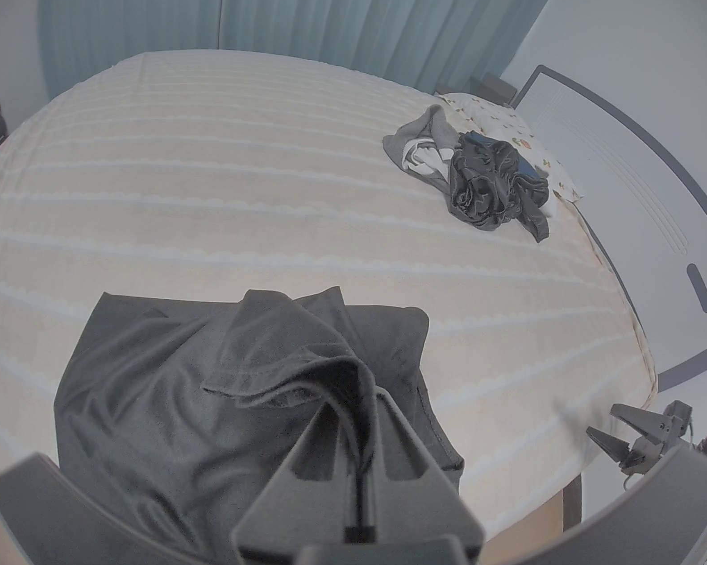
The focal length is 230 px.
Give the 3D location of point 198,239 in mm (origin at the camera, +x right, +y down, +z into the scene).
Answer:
(-168, -45, 219)

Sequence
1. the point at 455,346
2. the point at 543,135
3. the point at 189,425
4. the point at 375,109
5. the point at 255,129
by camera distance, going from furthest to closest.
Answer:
the point at 543,135 → the point at 375,109 → the point at 255,129 → the point at 455,346 → the point at 189,425

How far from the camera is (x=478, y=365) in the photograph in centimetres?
23.8

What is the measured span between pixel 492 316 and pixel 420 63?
1554 millimetres

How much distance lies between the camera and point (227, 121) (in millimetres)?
345

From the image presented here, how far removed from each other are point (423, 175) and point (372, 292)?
0.275 metres

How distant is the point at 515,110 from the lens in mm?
908

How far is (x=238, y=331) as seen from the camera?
5.97 inches

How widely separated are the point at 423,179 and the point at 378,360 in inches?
14.04

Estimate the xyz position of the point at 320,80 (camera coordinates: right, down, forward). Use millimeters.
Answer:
(-114, -667, 604)

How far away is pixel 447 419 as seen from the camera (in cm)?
19.8

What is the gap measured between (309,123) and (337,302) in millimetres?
401

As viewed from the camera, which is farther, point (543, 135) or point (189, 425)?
point (543, 135)

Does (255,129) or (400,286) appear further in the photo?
(255,129)

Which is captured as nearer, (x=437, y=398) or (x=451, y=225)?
(x=437, y=398)

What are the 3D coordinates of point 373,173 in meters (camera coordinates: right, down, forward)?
(0.034, -0.186, 0.369)

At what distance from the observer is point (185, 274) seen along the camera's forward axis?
7.79 inches

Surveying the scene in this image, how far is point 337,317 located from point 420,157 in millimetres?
340

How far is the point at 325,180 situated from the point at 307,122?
208 mm

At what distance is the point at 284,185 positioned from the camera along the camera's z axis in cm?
29.4

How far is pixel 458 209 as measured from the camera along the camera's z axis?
0.360 metres

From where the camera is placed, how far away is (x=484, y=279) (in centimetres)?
31.3

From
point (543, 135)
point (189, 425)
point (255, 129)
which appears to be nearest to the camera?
point (189, 425)
